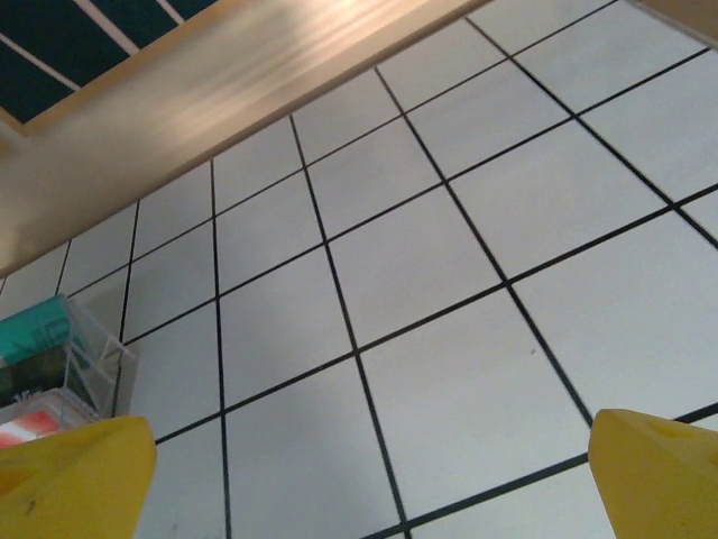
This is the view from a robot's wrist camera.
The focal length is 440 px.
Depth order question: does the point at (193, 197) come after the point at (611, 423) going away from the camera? yes
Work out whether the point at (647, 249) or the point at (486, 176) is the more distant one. the point at (486, 176)
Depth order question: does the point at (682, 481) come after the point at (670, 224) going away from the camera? no
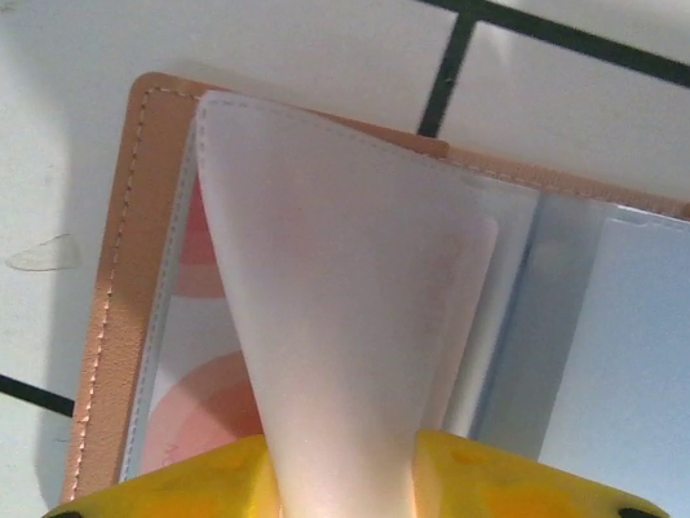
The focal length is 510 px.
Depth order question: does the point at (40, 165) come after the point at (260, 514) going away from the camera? yes
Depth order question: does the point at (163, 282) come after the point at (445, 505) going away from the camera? yes
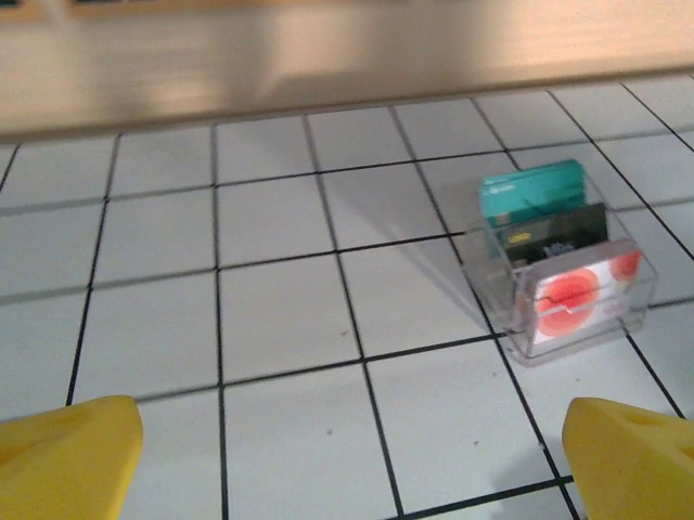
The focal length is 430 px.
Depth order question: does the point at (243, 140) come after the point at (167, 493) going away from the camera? yes
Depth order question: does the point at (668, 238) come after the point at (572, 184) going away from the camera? yes
